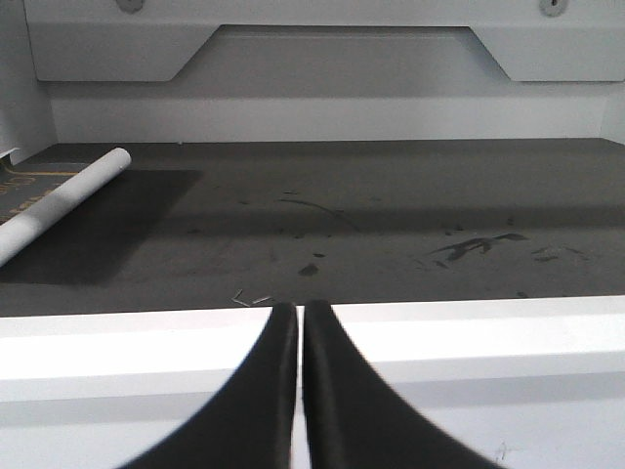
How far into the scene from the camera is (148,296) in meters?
0.43

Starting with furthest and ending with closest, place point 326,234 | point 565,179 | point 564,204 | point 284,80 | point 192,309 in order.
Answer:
point 284,80
point 565,179
point 564,204
point 326,234
point 192,309

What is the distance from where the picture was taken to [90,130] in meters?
1.03

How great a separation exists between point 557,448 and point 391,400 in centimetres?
39.6

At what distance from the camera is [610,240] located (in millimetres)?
550

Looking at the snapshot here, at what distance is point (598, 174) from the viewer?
81.5cm

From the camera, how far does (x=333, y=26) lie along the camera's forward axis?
38.52 inches

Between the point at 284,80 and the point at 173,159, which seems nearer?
the point at 173,159

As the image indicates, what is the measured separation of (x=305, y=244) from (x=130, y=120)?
0.65 m

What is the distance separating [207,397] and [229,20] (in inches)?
31.23

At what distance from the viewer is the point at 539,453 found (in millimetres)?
385

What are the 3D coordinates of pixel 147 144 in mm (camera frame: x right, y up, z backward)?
(-314, 146, -1028)

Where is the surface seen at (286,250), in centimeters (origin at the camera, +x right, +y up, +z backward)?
(-1.1, -4.0, -52.3)

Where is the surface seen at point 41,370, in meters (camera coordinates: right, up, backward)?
(-0.167, -0.103, -0.321)

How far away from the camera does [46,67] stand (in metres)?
0.96

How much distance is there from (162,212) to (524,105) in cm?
84.0

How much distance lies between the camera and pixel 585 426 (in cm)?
37.8

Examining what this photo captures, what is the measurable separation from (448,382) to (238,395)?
1.031ft

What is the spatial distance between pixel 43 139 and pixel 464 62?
34.45 inches

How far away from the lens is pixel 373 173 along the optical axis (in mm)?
820

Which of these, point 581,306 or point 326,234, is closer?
point 581,306

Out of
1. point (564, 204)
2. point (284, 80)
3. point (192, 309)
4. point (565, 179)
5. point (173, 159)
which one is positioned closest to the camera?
point (192, 309)

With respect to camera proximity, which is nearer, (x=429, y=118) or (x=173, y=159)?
(x=173, y=159)
